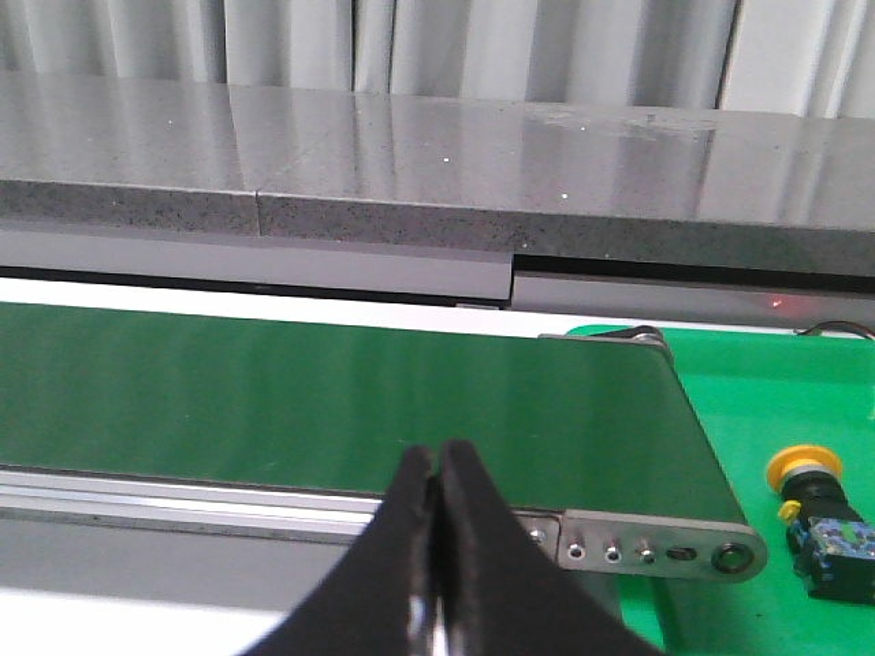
Input: I'd like the real length of the metal end plate, please. Tell me briefly.
Output: Probably 8.1 cm.
Input: Camera distance of the metal end plate? Tell me briefly.
Output: Estimated at 27.0 cm.
